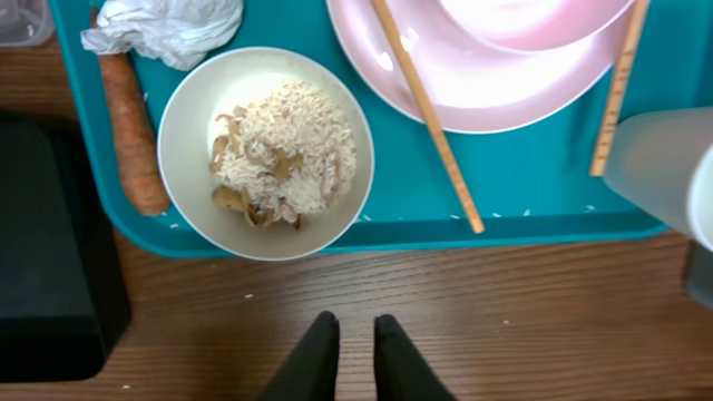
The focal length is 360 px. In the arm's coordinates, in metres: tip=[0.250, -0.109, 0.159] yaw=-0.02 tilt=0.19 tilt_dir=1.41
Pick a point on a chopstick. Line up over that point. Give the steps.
Chopstick: at (390, 27)
Where the gripper would land: (350, 198)
Offset right in the picture ≈ 0.021 m
Offset up in the picture ≈ 0.097 m
Picture right, in the arm's axes = (cos(yaw), sin(yaw)) = (cos(-0.02), sin(-0.02)) = (1.000, -0.020)
Picture up, in the arm's axes = (-sin(yaw), cos(yaw)) = (0.020, 1.000)
Move = offset right × picture right + offset up × picture up = 0.021 × (1.000, -0.020) + 0.097 × (0.020, 1.000) = (0.023, 0.097) m
New position = tip + move = (0.250, -0.109) + (0.023, 0.097) = (0.273, -0.012) m
Distance to move = √(0.023² + 0.097²) = 0.100 m
Lined up before the move (within 0.02 m)? 0.100 ≥ 0.02, so no
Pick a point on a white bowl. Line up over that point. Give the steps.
White bowl: at (246, 71)
Where the gripper would land: (350, 198)
Offset right in the picture ≈ -0.061 m
Offset up in the picture ≈ 0.074 m
Picture right, in the arm's axes = (cos(yaw), sin(yaw)) = (cos(-0.02), sin(-0.02)) = (1.000, -0.020)
Picture up, in the arm's axes = (-sin(yaw), cos(yaw)) = (0.020, 1.000)
Move = offset right × picture right + offset up × picture up = -0.061 × (1.000, -0.020) + 0.074 × (0.020, 1.000) = (-0.060, 0.075) m
New position = tip + move = (0.250, -0.109) + (-0.060, 0.075) = (0.190, -0.034) m
Distance to move = √((-0.060)² + 0.075²) = 0.096 m
Lined up before the move (within 0.02 m)? 0.096 ≥ 0.02, so no
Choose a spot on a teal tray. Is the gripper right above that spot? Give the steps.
Teal tray: at (546, 205)
Where the gripper would land: (350, 198)
Offset right in the picture ≈ 0.141 m
Offset up in the picture ≈ -0.012 m
Picture right, in the arm's axes = (cos(yaw), sin(yaw)) = (cos(-0.02), sin(-0.02)) = (1.000, -0.020)
Picture up, in the arm's axes = (-sin(yaw), cos(yaw)) = (0.020, 1.000)
Move = offset right × picture right + offset up × picture up = 0.141 × (1.000, -0.020) + (-0.012) × (0.020, 1.000) = (0.141, -0.015) m
New position = tip + move = (0.250, -0.109) + (0.141, -0.015) = (0.391, -0.124) m
Distance to move = √(0.141² + (-0.015)²) = 0.142 m
Lined up (within 0.02 m)? 0.142 ≥ 0.02, so no
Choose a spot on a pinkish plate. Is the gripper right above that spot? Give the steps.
Pinkish plate: at (496, 89)
Where the gripper would land: (350, 198)
Offset right in the picture ≈ 0.093 m
Offset up in the picture ≈ 0.067 m
Picture right, in the arm's axes = (cos(yaw), sin(yaw)) = (cos(-0.02), sin(-0.02)) = (1.000, -0.020)
Picture up, in the arm's axes = (-sin(yaw), cos(yaw)) = (0.020, 1.000)
Move = offset right × picture right + offset up × picture up = 0.093 × (1.000, -0.020) + 0.067 × (0.020, 1.000) = (0.094, 0.065) m
New position = tip + move = (0.250, -0.109) + (0.094, 0.065) = (0.344, -0.044) m
Distance to move = √(0.094² + 0.065²) = 0.114 m
Lined up (within 0.02 m)? 0.114 ≥ 0.02, so no
